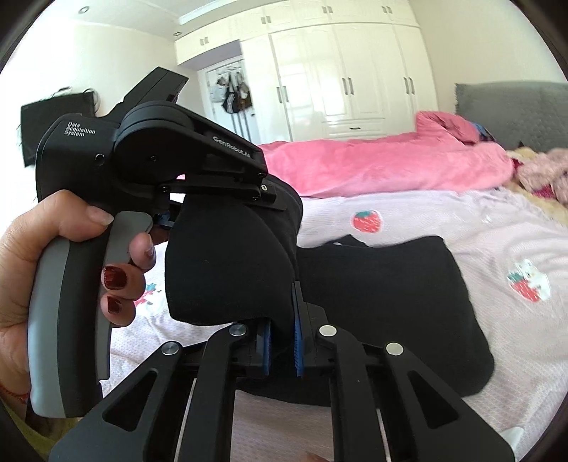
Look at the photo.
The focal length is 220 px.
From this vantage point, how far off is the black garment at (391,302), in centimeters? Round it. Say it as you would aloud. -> Twenty-one centimetres
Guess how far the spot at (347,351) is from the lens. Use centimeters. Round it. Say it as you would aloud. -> Six centimetres
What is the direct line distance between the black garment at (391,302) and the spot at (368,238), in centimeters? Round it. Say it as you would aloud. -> Sixteen centimetres
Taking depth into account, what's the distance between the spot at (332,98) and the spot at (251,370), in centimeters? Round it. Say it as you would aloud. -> Two hundred eighty-two centimetres
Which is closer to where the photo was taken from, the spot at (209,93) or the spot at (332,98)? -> The spot at (332,98)
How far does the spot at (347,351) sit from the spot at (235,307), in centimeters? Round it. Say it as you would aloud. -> Five centimetres
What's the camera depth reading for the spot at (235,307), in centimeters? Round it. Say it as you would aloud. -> Nine centimetres
